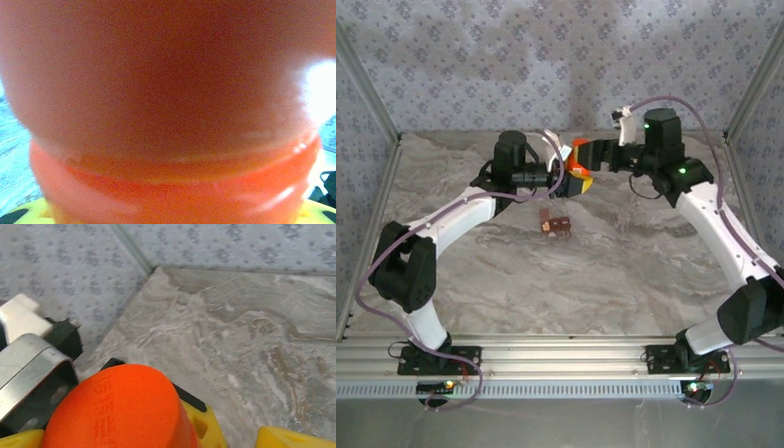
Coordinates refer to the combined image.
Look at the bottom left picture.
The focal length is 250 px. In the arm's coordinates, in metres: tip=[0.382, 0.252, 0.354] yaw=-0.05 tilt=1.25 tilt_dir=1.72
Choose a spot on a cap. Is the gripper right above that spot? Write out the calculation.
Cap: at (110, 423)
Going straight down, the gripper lands at: (152, 440)
Gap right in the picture ≈ -0.003 m
Gap up in the picture ≈ -0.001 m
Picture right, in the arm's axes = (cos(yaw), sin(yaw)) = (cos(-0.05), sin(-0.05)) = (0.999, -0.050)
Picture up, in the arm's axes = (-sin(yaw), cos(yaw)) = (0.050, 0.999)
Move = gap right × picture right + gap up × picture up = -0.003 × (0.999, -0.050) + (-0.001) × (0.050, 0.999) = (-0.003, -0.001) m
New position = tip + move = (0.382, 0.252) + (-0.003, -0.001) = (0.379, 0.251) m
Distance to move = √((-0.003)² + (-0.001)²) = 0.003 m
Lined up (within 0.02 m)? 0.003 < 0.02, so yes
